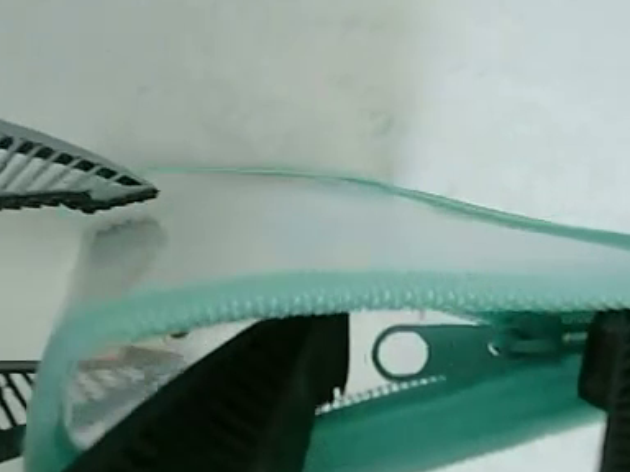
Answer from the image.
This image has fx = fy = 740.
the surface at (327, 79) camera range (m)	0.267
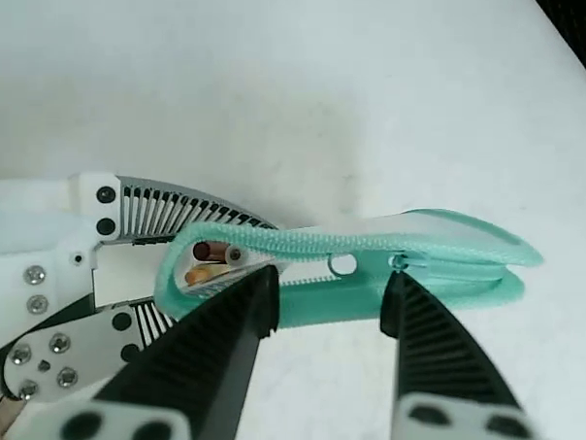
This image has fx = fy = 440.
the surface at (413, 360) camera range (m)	0.094
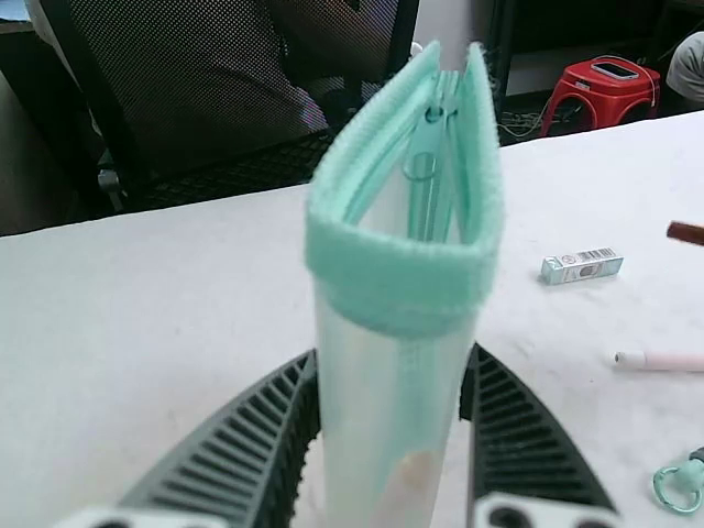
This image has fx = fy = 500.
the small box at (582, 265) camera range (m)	0.372
